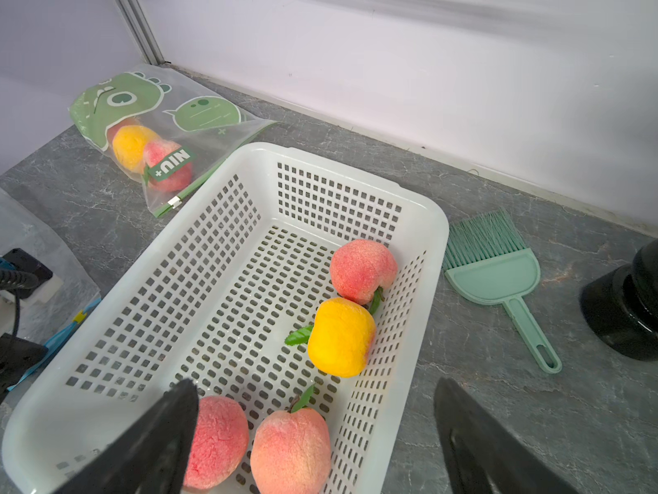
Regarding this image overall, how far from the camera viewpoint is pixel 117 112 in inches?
16.88

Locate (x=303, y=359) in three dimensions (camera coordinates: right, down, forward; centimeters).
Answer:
(-3.0, 11.9, 31.8)

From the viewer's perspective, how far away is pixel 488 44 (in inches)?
14.05

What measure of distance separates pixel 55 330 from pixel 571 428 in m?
0.60

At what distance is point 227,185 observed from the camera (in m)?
0.33

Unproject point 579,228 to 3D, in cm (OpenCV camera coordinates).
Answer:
(35.7, -2.5, 41.7)

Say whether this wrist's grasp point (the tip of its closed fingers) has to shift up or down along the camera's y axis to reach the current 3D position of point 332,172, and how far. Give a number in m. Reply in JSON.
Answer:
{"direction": "up", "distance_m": 0.131}

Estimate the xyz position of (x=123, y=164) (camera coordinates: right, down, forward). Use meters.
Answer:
(-0.328, -0.122, 0.419)

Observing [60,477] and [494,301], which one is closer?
[60,477]

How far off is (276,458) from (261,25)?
1.949 ft

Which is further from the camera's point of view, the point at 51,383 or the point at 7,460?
the point at 51,383

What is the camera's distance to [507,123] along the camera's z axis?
40.7 centimetres

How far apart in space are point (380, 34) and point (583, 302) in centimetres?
42.8

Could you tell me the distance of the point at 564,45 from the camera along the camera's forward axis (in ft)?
1.07

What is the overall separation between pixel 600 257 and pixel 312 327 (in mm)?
398

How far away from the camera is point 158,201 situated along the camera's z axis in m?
0.37

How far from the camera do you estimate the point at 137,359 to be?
277 millimetres

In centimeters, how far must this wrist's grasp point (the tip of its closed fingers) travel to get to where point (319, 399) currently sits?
22.8

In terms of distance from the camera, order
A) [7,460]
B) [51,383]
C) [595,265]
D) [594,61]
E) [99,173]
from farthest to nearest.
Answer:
[99,173] > [595,265] > [594,61] > [51,383] > [7,460]

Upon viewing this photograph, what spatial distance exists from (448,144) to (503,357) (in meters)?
0.31

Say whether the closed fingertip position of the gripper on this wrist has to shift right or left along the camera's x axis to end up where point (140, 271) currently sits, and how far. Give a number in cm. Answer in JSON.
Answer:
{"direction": "left", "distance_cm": 17.9}

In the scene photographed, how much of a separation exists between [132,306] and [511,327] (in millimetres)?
415

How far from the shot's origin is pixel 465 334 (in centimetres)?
33.8

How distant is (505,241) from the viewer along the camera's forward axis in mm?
395

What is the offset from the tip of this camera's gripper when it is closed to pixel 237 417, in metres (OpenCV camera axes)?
(-0.079, 0.096, 0.154)

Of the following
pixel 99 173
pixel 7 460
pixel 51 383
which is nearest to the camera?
pixel 7 460
